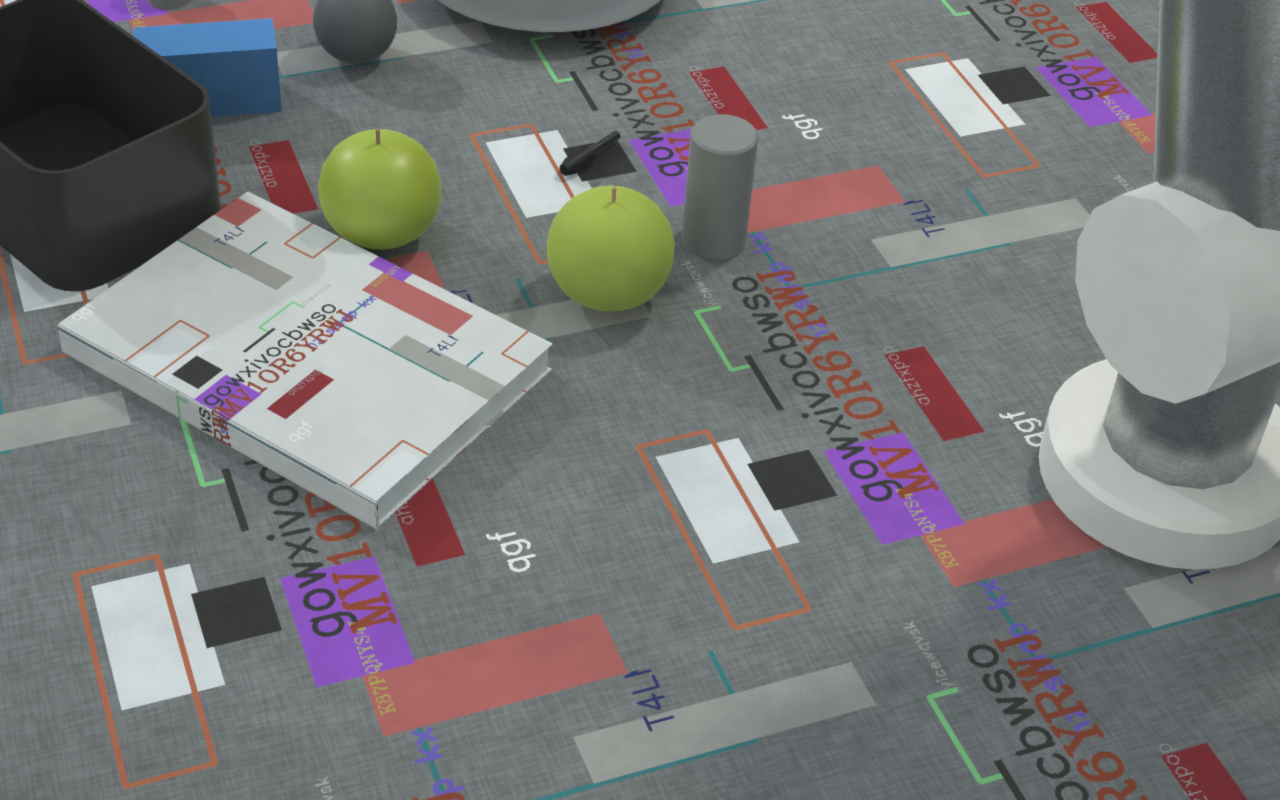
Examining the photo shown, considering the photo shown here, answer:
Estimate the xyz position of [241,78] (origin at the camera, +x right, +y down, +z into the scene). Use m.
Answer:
(-0.259, -0.209, 1.311)

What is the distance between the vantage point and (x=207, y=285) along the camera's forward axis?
116.9 cm

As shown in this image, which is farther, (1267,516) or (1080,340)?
(1080,340)

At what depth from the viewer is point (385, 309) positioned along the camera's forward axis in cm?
116.3

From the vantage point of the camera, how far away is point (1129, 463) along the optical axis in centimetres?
108.1

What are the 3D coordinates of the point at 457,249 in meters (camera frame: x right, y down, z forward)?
(-0.112, -0.093, 1.239)

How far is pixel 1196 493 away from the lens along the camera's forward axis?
1.07 metres

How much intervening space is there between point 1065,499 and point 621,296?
0.28 m

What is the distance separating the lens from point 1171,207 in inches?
37.98

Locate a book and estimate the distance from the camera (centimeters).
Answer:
(308, 355), 113.0 centimeters

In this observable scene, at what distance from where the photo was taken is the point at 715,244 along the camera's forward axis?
4.057 ft

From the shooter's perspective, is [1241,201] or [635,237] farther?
[635,237]

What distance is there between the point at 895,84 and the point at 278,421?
53.7cm

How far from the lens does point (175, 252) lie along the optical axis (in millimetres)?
1190

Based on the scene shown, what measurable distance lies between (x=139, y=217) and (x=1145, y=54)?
0.72 meters

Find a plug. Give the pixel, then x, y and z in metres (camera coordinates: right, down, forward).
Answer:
(586, 155), at (-0.035, -0.158, 1.300)

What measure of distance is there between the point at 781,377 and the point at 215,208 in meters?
0.36

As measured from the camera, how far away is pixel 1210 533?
105.2cm

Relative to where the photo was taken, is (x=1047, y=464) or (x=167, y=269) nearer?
(x=1047, y=464)
